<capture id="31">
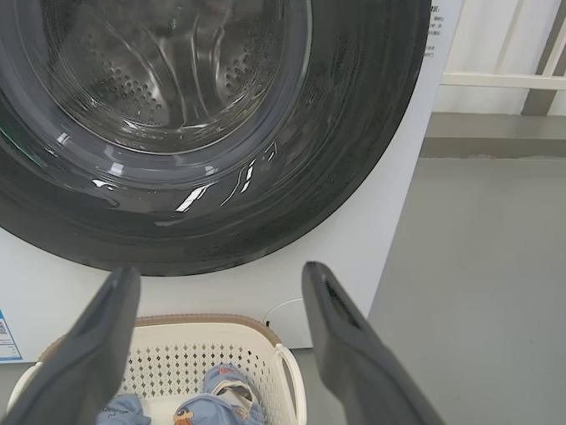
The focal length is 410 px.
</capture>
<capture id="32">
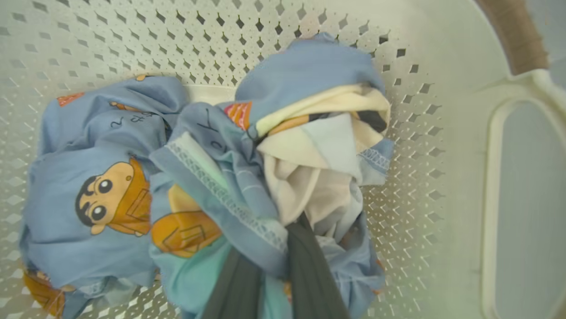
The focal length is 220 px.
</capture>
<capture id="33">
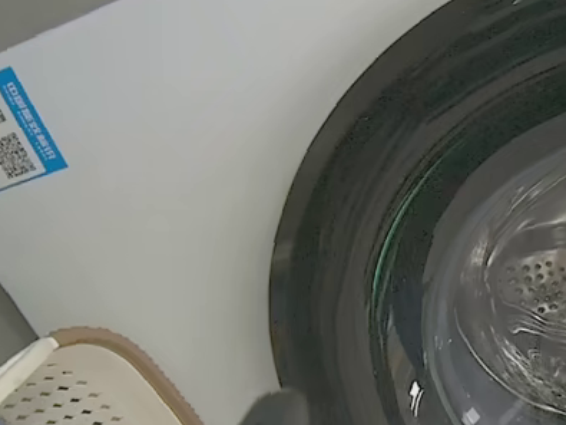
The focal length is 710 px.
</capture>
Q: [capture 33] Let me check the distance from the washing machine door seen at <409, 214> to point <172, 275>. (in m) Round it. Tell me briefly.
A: My estimate is 0.18 meters.
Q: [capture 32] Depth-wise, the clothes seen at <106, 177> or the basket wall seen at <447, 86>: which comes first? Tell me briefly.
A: Closer: the basket wall
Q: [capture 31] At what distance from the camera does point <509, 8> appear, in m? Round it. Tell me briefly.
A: Roughly 1.29 meters from the viewpoint.
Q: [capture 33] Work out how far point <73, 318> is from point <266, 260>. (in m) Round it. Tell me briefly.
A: Around 0.16 meters.
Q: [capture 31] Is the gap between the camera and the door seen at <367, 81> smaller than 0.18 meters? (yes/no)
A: no
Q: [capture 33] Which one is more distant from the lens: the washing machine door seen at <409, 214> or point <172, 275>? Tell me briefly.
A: point <172, 275>
